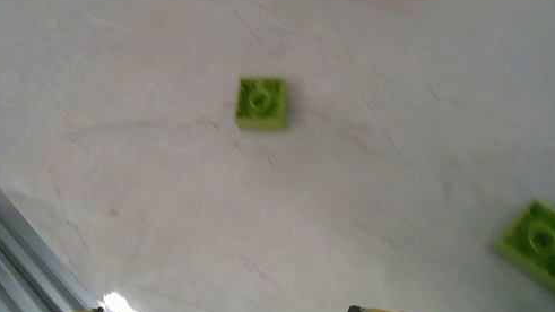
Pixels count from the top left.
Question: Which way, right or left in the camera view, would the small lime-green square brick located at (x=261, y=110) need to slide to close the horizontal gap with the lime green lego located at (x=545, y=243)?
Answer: Right.

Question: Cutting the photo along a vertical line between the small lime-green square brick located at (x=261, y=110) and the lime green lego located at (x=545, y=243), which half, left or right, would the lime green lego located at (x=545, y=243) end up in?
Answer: Right.

